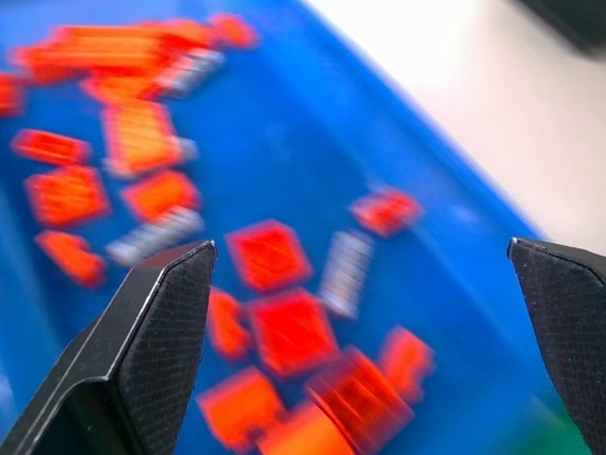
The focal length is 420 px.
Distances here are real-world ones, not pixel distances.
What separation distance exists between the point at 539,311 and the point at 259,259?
139mm

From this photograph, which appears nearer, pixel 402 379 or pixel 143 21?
pixel 402 379

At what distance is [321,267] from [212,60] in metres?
0.17

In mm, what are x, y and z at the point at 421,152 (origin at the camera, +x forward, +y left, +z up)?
(228, -64, 41)

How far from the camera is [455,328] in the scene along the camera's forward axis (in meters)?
0.20

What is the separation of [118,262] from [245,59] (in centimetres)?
16.9

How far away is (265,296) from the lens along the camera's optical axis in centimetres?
20.0

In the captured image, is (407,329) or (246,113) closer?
(407,329)

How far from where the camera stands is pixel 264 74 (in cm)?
28.5

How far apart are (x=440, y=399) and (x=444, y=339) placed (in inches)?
1.11

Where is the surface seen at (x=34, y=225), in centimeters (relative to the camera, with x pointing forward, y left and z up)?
(20.4, 13.2, 0.1)

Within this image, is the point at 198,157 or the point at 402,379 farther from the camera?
the point at 198,157

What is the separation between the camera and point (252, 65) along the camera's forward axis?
0.29 metres

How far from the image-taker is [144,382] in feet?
0.21

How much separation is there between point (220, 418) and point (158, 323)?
0.368 feet

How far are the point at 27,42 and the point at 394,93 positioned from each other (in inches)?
9.37

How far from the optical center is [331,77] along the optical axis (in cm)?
27.3

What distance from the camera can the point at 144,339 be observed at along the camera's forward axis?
0.06 metres

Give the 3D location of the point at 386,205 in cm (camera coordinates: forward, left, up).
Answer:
(23.0, -4.6, 1.2)

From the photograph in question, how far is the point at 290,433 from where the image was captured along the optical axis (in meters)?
0.15

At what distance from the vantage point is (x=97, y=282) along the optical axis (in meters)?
0.19
